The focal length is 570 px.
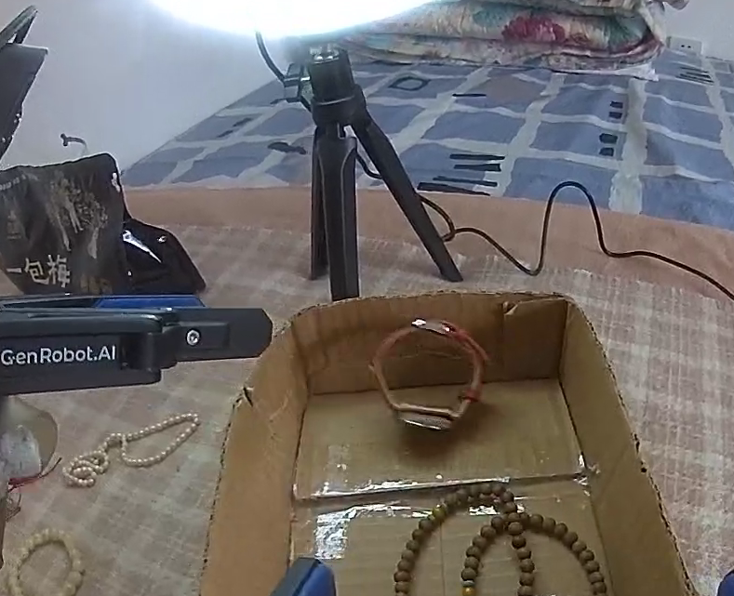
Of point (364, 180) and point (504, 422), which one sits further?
point (364, 180)

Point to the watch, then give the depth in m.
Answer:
(428, 377), 0.342 m

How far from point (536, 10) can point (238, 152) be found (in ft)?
1.987

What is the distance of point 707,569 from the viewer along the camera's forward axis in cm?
21.4

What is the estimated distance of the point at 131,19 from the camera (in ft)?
2.657

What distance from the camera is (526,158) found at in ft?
2.151

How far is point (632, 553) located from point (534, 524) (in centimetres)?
5.6

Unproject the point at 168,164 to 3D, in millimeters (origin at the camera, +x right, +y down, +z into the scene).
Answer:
(-313, -213, 837)

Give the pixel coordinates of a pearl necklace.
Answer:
[135, 443]

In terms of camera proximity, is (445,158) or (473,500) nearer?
(473,500)

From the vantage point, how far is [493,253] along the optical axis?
463 mm

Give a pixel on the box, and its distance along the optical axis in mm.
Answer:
[636,469], 210 mm

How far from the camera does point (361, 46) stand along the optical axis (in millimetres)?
1121

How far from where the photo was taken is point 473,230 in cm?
48.7

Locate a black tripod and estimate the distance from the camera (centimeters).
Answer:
[334,201], 34.8 centimeters

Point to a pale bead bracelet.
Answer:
[46,567]

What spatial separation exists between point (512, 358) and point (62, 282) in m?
0.401

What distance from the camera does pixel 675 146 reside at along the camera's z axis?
2.211 ft

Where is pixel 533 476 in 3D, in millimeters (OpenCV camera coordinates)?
(84, 91, 274)

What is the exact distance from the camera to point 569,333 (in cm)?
30.5

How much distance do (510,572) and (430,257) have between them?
28.5 cm

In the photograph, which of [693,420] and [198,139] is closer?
[693,420]
